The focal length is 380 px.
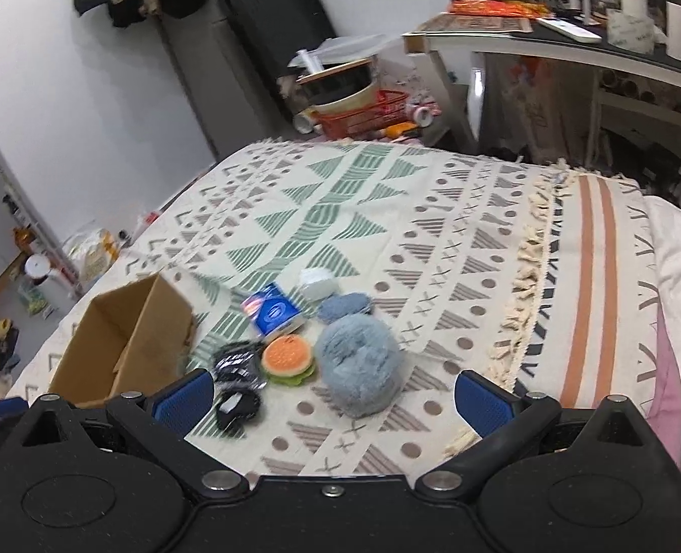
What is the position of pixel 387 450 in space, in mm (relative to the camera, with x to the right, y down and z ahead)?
(42, 154, 308)

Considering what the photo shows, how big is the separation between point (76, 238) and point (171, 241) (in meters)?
0.92

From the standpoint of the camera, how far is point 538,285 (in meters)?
0.39

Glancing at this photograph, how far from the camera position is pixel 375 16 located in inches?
36.25

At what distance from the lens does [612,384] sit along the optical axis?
10.70 inches

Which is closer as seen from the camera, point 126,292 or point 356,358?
point 356,358

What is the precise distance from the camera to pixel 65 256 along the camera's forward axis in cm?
124.5

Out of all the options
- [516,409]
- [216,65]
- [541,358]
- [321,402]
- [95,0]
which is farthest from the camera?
[216,65]

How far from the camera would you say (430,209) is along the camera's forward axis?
20.25 inches

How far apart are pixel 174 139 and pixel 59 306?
3.175 feet

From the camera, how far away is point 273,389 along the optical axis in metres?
0.39

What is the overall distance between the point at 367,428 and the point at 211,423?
0.17 metres

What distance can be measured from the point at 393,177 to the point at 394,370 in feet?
1.25

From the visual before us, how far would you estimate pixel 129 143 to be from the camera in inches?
56.27

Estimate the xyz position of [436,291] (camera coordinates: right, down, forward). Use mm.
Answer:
(113, 18, 435)

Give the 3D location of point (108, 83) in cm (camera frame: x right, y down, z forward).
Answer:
(-99.6, -84.0, 124.3)

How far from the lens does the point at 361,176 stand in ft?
2.12

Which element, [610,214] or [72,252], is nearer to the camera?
[610,214]

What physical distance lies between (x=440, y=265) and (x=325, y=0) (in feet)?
3.25

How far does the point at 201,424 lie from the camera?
37.6cm

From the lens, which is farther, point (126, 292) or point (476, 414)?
point (126, 292)

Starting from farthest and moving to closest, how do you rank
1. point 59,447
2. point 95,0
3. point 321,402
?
point 95,0, point 321,402, point 59,447

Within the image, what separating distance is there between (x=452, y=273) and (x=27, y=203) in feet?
5.33
